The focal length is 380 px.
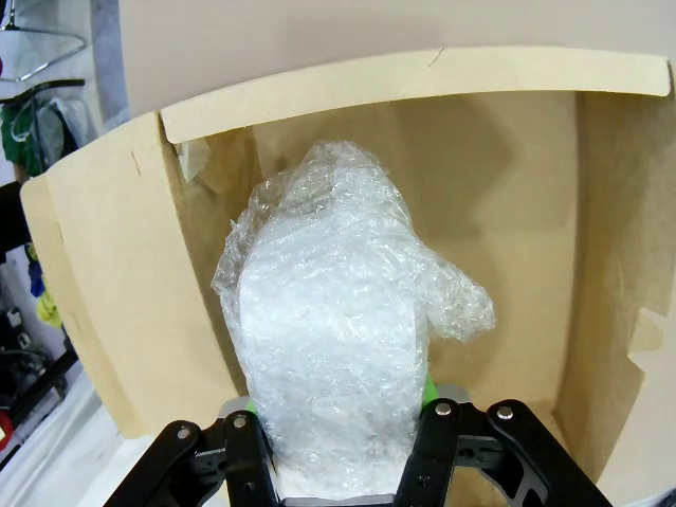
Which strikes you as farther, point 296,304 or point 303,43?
point 303,43

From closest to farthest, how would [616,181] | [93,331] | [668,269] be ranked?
[668,269] → [616,181] → [93,331]

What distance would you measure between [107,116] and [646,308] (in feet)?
4.796

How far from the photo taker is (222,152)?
0.162 meters

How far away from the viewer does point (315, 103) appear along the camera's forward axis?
0.357 ft

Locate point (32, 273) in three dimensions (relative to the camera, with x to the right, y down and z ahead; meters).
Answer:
(-1.160, 0.071, 1.130)

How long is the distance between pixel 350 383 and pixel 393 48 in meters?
0.162

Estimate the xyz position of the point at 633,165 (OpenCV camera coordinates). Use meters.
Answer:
(0.127, -0.039, 0.128)

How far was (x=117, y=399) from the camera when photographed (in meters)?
0.260

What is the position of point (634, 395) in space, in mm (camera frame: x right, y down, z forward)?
(142, 67, 136)

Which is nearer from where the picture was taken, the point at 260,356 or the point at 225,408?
the point at 260,356

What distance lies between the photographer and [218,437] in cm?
10.0

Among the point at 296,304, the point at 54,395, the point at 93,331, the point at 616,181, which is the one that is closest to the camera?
the point at 296,304

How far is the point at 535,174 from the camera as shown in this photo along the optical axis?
0.611 ft

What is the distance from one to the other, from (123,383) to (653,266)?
12.10 inches

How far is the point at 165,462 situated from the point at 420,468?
6.6 cm

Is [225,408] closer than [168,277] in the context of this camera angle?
Yes

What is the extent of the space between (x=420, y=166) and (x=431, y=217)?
2.8cm

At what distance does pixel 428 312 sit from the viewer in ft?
0.344

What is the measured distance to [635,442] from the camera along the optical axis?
0.148 metres

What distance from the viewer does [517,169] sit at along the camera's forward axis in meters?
0.188

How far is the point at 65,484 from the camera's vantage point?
876 mm

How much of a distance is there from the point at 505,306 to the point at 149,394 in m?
0.223
